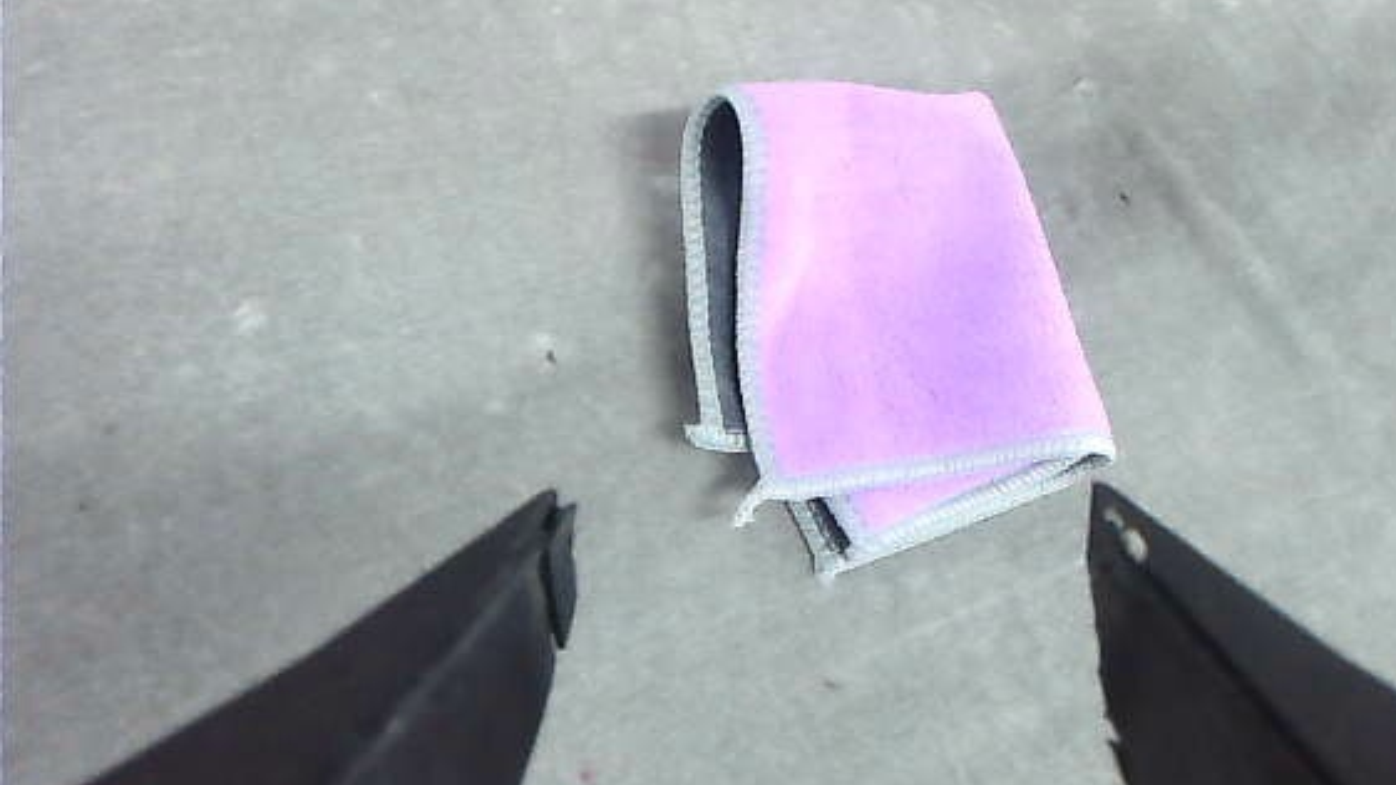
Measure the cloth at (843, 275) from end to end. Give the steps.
Actual size ≈ 14.4 cm
Edge pixels: (777, 83), (935, 539)
Size in pixels = √((935 - 777)² + (539 - 83)²) = 483 px
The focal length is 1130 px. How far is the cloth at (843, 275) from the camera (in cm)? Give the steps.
Depth = focal length × actual size / size in pixels = 1130 × 14.4 / 483 = 33.7 cm
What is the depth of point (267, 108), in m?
0.339
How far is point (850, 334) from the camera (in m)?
0.346
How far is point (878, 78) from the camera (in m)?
0.411
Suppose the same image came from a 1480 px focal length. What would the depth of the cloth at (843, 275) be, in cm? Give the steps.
Depth = focal length × actual size / size in pixels = 1480 × 14.4 / 483 = 44.1 cm
